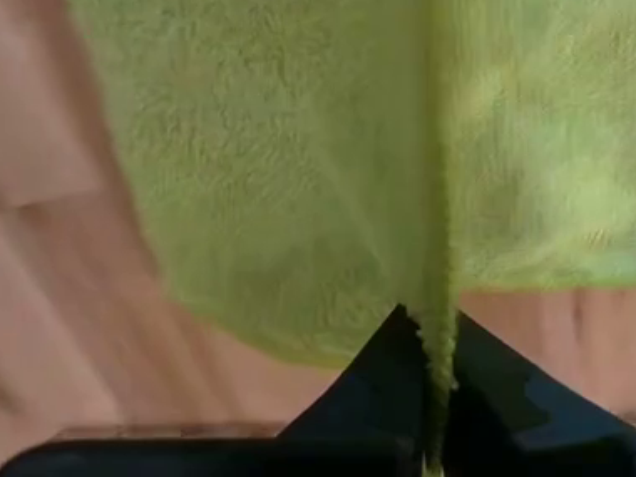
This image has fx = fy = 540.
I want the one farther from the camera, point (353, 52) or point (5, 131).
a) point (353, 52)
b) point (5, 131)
b
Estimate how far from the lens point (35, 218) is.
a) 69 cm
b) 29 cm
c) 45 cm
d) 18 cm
d
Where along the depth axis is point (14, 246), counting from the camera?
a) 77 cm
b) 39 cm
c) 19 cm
c
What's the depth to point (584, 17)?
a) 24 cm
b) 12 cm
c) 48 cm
b
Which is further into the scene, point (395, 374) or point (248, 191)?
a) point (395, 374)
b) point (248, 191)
b
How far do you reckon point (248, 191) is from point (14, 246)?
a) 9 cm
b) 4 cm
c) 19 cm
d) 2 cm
a
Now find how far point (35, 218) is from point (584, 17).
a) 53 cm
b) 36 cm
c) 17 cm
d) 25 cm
c
